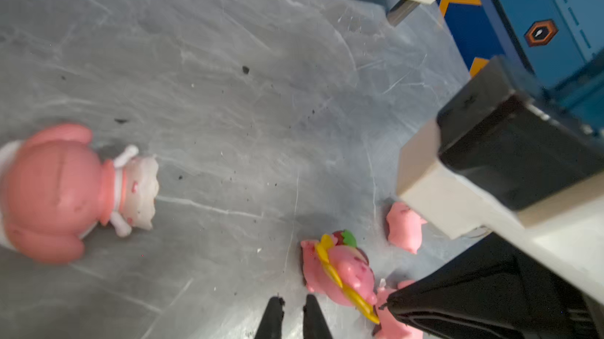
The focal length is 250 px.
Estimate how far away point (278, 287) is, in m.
0.176
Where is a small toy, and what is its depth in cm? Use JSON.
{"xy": [47, 192], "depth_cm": 9.9}
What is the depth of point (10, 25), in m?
0.136
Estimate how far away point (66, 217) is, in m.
0.103
